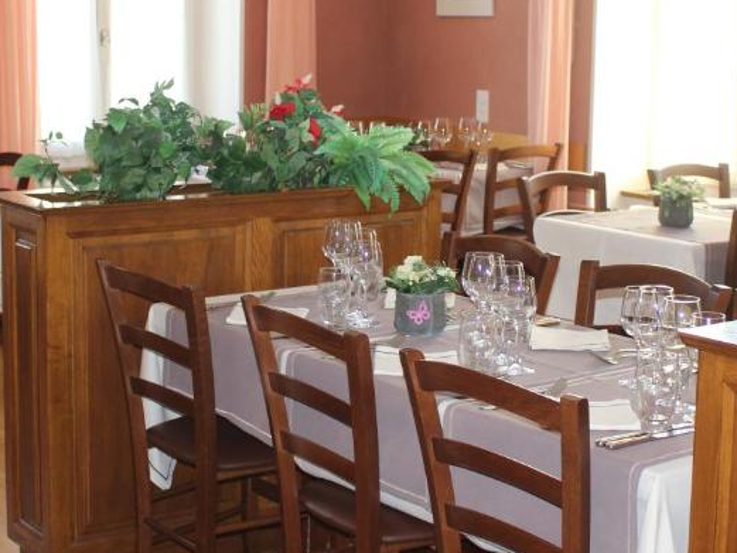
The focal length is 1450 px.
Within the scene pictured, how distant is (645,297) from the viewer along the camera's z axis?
2.92 metres

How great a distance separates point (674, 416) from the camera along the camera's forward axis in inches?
110

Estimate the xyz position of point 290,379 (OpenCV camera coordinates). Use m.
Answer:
(-0.17, 0.22, 3.15)

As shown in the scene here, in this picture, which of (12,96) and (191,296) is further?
(12,96)

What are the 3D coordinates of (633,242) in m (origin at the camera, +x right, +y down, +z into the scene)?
(0.99, -0.13, 5.39)

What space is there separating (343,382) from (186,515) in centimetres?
113

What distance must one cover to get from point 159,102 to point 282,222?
50 cm

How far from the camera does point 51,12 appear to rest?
25.5ft

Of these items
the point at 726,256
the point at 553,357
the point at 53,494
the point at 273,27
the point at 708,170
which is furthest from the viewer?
the point at 273,27

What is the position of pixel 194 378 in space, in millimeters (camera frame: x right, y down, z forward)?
(-411, 240, 3455)

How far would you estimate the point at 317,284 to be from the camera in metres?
4.13

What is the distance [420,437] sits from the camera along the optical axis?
282 cm

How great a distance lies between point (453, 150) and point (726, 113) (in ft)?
4.90

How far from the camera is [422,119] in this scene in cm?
845

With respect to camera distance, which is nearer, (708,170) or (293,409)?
(293,409)

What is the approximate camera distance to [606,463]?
262cm

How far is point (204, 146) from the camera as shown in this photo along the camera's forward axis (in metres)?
4.21

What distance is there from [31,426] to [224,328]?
746 mm

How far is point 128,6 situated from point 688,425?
5912 mm

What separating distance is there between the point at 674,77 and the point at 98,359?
14.2 feet

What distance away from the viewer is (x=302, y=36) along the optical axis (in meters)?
8.07

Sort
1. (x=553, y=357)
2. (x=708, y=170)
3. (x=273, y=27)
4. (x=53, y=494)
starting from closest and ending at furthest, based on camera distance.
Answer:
(x=553, y=357)
(x=53, y=494)
(x=708, y=170)
(x=273, y=27)

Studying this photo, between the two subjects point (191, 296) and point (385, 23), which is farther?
point (385, 23)
